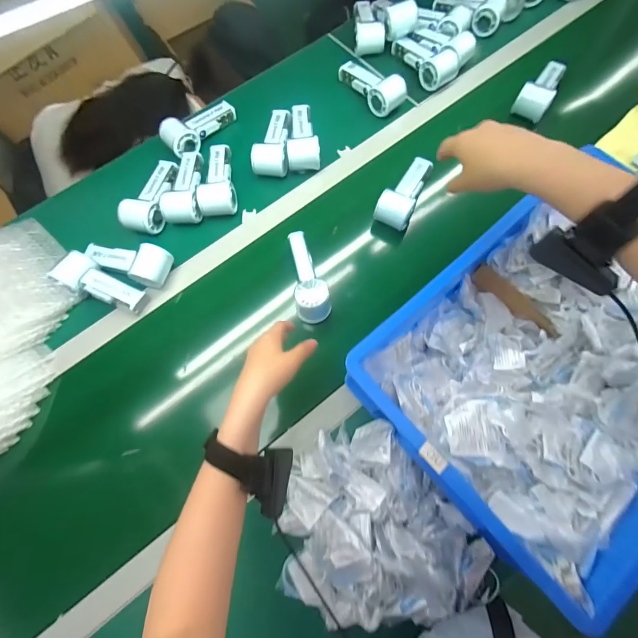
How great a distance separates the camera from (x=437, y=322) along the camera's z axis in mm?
526

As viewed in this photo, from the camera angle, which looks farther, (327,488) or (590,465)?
(327,488)

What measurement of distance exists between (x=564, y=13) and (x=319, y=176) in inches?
28.46

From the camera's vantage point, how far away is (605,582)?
0.341 meters

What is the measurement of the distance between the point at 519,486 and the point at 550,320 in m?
0.225

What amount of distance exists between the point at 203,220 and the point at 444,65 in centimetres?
56.1

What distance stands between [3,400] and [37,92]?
1.046 m

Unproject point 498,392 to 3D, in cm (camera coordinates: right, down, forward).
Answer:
(24.5, 10.0, 47.4)

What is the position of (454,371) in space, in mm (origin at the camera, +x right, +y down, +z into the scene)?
(201, 78, 516)

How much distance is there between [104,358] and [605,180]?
2.512 feet

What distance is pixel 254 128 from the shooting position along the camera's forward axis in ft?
2.402

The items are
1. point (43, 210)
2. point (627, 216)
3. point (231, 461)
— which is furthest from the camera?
point (43, 210)

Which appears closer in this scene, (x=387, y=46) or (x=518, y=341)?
(x=518, y=341)

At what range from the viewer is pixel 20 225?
65.3 cm

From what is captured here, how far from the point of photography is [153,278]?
0.584 metres

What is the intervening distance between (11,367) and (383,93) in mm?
800

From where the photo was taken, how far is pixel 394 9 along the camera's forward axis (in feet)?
2.317

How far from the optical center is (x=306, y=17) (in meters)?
1.064

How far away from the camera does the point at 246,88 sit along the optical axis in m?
0.741

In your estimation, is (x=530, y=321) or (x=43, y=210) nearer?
(x=530, y=321)

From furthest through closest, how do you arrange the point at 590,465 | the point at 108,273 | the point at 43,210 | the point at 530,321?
the point at 43,210 → the point at 108,273 → the point at 530,321 → the point at 590,465

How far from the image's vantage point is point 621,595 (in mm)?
326

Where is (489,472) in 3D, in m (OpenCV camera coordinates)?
(0.225, 0.203, 0.459)
